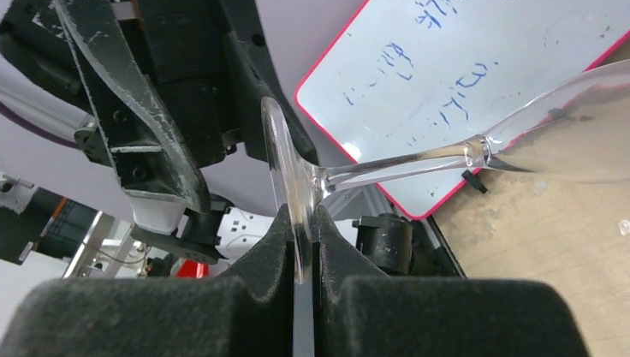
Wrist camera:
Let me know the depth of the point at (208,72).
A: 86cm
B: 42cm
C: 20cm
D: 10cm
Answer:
C: 20cm
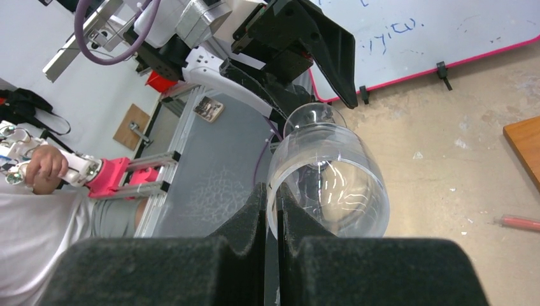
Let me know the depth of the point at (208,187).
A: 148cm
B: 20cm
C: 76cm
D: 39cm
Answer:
C: 76cm
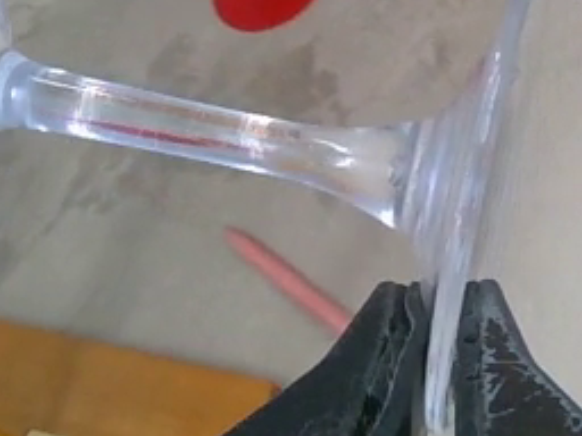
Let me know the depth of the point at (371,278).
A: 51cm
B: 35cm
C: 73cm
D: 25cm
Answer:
A: 51cm
